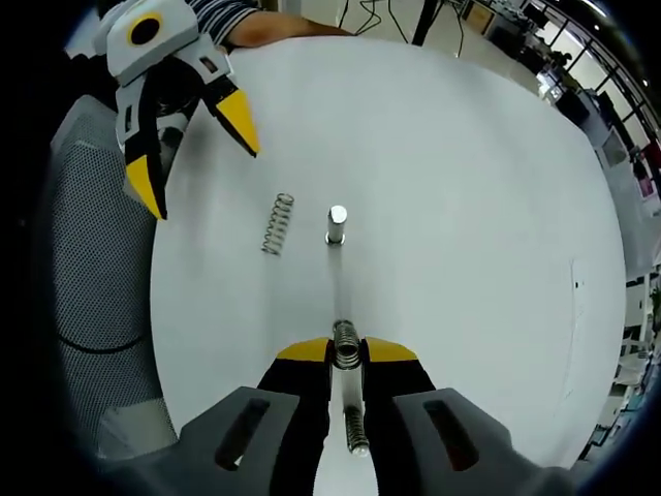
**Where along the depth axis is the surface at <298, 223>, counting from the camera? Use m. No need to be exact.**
Roughly 0.19 m.

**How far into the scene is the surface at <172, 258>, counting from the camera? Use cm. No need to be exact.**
17 cm.

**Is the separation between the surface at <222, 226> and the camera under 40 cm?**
Yep

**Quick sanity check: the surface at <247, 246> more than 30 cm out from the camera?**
Nope

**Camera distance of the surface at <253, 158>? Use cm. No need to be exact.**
I'd estimate 20 cm.

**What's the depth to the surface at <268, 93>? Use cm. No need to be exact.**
Close to 23 cm.

